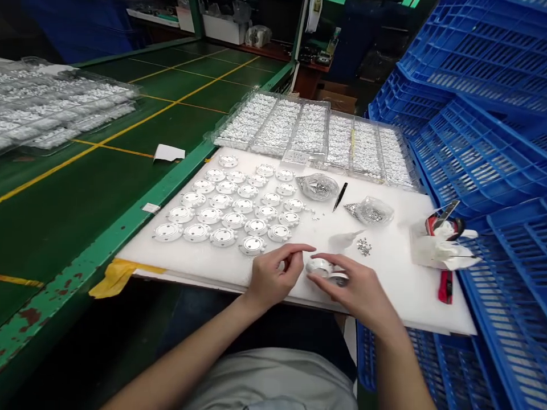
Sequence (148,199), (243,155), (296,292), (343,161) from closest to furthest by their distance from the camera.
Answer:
(296,292) < (148,199) < (243,155) < (343,161)

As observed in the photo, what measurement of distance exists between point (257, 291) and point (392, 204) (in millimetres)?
400

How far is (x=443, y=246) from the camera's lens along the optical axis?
0.316 metres

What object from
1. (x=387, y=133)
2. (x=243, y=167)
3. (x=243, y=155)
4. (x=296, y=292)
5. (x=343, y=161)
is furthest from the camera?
(x=387, y=133)

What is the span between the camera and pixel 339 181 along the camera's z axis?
45.9 cm

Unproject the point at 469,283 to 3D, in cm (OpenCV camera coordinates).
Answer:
(45.6, 24.2, 39.3)

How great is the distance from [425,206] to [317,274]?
40.3 cm

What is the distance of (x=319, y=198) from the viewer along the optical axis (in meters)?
0.389

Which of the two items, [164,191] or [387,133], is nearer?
[164,191]

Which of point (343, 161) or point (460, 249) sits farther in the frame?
point (343, 161)

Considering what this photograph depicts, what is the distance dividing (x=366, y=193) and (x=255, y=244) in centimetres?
32.5

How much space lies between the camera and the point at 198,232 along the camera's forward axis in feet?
1.001

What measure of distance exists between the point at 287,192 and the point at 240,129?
33.6 centimetres

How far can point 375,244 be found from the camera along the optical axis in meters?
0.348

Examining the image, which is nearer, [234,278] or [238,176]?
[234,278]

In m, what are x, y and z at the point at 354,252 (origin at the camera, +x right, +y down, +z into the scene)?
(0.153, 0.120, 0.334)

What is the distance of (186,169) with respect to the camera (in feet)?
1.441

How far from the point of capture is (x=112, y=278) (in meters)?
0.289

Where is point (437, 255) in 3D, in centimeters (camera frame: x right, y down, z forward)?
(28.8, 11.9, 30.0)

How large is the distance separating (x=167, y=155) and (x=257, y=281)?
41.3cm

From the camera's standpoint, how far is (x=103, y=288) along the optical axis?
11.48 inches

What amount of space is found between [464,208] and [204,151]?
2.382ft

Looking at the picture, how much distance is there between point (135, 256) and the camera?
0.294 m
